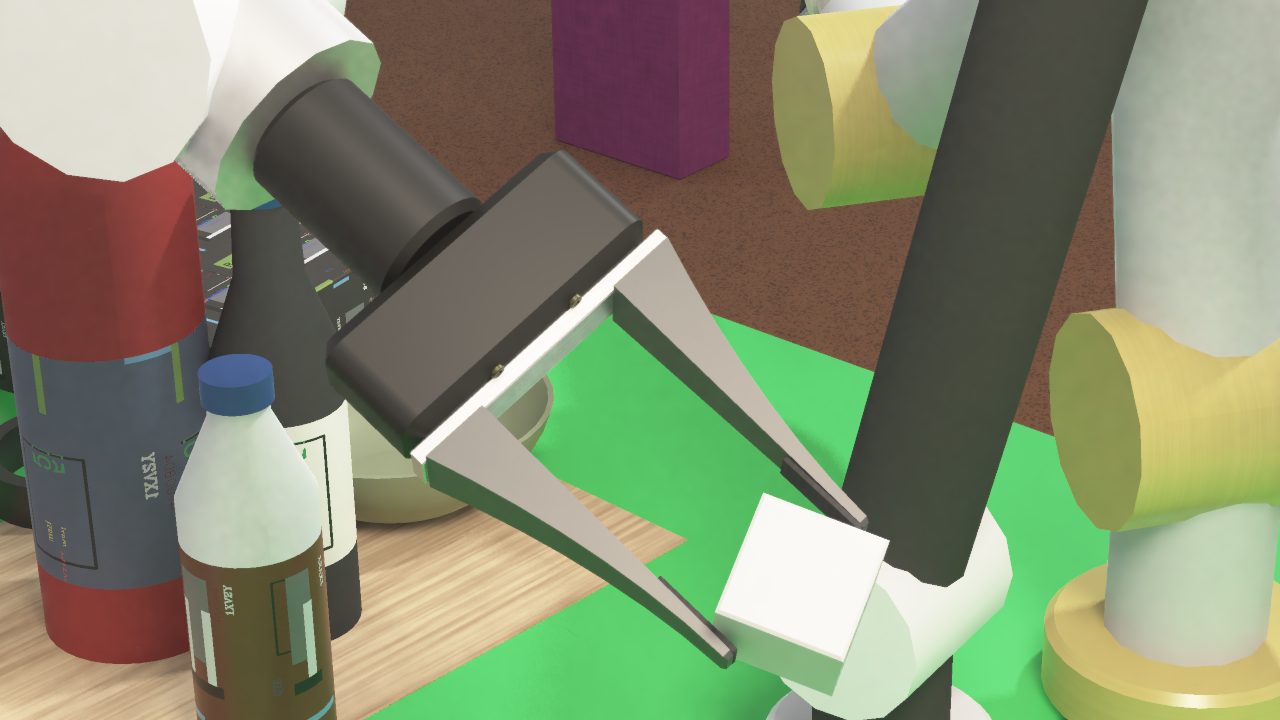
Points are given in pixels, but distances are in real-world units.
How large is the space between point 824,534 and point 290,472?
0.346 m

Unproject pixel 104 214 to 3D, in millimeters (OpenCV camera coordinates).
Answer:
(-226, -61, 1141)

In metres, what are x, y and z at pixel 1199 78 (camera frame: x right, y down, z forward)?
(0.222, -0.112, 1.073)

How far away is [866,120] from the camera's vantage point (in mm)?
1256

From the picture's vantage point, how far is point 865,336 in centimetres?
336.9

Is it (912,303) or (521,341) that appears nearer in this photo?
(521,341)

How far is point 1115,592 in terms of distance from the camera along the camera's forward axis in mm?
1175

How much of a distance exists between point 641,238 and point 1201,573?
15.15 inches

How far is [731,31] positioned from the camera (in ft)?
14.314

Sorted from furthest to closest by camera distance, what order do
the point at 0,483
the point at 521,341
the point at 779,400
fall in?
1. the point at 779,400
2. the point at 0,483
3. the point at 521,341

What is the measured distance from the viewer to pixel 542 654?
4.077 ft

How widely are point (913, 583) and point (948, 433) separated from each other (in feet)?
0.232

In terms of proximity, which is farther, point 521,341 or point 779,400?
point 779,400

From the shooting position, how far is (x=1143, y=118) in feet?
3.575

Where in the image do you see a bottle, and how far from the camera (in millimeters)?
[252,557], 1098 millimeters

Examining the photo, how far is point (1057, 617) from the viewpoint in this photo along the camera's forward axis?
1.199 m

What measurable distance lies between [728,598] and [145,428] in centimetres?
45.4

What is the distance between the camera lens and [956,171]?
96.7 cm
